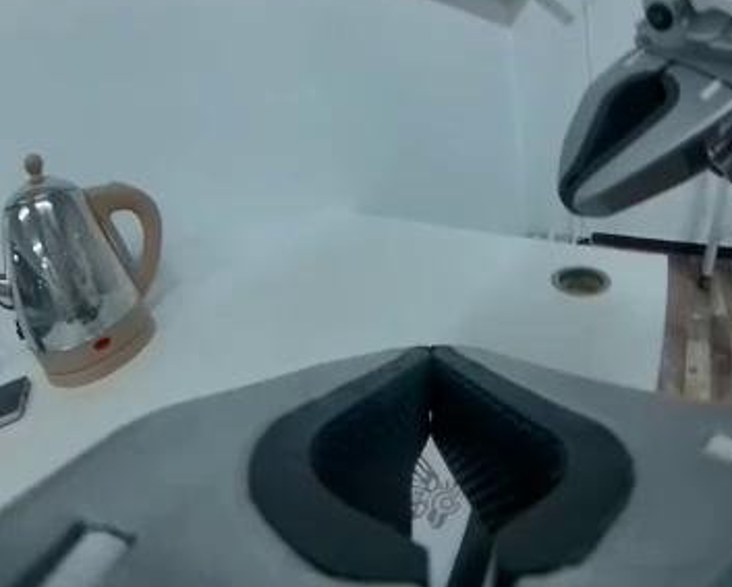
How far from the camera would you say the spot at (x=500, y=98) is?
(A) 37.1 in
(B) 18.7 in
(A)
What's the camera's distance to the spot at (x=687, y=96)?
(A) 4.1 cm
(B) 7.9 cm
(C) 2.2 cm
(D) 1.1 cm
(B)
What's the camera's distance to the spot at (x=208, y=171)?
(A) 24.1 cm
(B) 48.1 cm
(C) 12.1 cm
(B)
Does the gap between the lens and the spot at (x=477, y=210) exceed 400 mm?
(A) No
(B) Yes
(B)
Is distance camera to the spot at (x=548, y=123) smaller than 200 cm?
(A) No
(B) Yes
(B)
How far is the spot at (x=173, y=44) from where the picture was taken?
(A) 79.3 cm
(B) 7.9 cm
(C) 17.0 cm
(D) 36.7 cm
(D)
